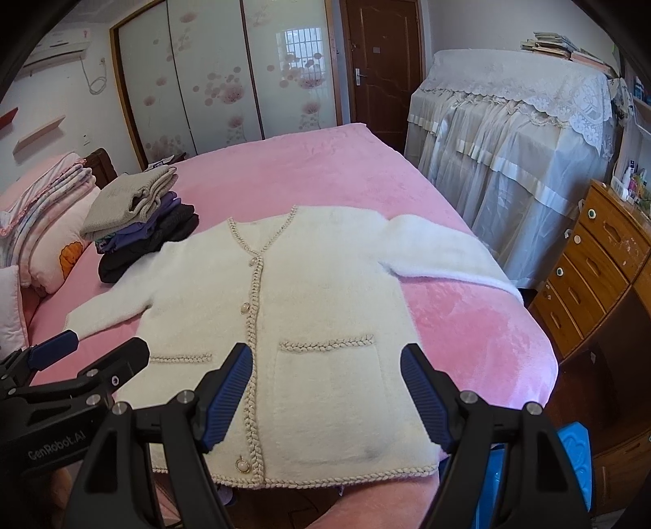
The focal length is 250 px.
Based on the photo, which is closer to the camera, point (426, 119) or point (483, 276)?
point (483, 276)

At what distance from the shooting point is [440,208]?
616mm

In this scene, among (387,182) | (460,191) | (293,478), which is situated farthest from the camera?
(460,191)

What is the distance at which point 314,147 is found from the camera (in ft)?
3.68

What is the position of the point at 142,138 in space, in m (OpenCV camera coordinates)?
(-1.991, -1.539, 1.803)

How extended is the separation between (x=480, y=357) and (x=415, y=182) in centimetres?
59.6

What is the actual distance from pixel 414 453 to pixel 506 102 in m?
1.37

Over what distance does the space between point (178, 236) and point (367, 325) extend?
0.59 m

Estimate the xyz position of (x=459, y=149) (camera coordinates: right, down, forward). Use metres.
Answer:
(0.721, -0.716, 1.082)

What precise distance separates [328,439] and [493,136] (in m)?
1.28

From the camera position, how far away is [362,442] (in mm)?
278

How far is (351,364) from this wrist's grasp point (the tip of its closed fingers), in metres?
0.24

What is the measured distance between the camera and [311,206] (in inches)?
25.49

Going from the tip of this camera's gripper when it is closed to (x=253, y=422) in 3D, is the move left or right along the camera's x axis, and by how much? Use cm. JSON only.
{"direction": "left", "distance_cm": 10.5}

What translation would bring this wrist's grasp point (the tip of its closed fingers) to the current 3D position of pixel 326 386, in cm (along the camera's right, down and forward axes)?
(-0.1, 11.3, 20.3)

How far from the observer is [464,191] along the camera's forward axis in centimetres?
113.6

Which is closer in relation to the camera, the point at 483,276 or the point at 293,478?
the point at 293,478

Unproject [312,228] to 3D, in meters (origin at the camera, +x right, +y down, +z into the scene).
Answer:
(-0.034, -0.125, 0.588)

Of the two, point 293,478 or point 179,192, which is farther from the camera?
point 179,192

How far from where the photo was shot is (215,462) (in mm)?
263

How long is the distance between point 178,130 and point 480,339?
280.8cm

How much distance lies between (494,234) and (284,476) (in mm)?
1264

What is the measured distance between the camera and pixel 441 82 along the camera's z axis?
1218mm

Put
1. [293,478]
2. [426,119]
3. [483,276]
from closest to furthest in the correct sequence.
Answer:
1. [293,478]
2. [483,276]
3. [426,119]

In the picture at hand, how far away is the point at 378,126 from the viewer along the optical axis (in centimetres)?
259.3

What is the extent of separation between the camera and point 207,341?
0.38 m

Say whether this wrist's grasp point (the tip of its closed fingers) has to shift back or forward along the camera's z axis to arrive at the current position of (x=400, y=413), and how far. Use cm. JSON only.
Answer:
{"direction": "forward", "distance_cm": 16.4}
